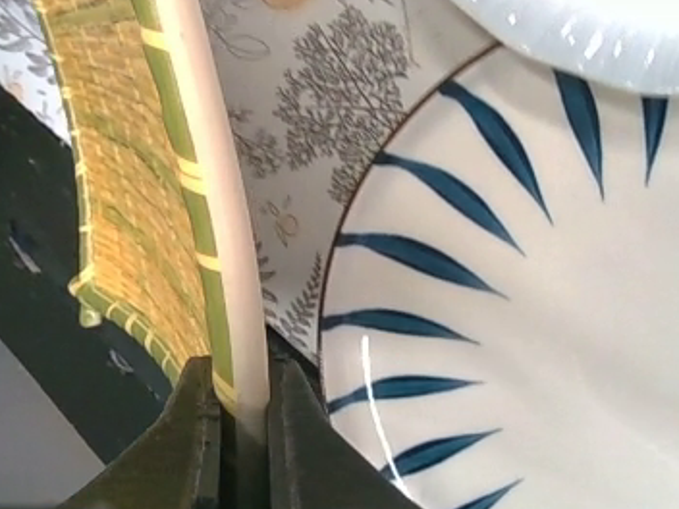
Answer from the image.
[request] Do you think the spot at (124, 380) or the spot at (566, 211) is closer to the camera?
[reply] spot at (566, 211)
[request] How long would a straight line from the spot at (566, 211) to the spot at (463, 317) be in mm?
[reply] 45
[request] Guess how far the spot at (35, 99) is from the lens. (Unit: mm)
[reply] 350
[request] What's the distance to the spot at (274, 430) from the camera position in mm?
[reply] 104
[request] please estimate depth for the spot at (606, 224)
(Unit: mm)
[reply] 215
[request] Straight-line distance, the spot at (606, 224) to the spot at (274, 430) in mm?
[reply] 142
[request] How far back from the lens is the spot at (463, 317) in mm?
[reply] 239
